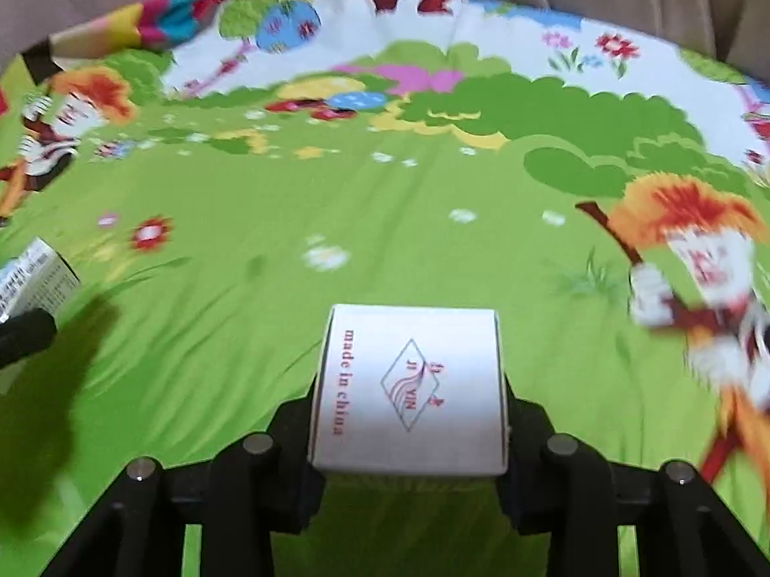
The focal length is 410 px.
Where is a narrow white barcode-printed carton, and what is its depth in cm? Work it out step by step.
Position in the image: (411, 384)
Edge pixels: (316, 388), (504, 394)
Span in the image = √((504 - 316)² + (394 - 388)²) = 188 px
Physical span ≈ 4.0 cm
Depth = focal length · physical span / span in the image = 410 · 4.0 / 188 = 8.7 cm
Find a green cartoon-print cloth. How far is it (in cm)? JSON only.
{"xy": [267, 163], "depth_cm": 26.6}
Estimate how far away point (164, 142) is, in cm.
31.2
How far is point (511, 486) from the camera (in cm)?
7.0
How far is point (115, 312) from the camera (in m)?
0.179
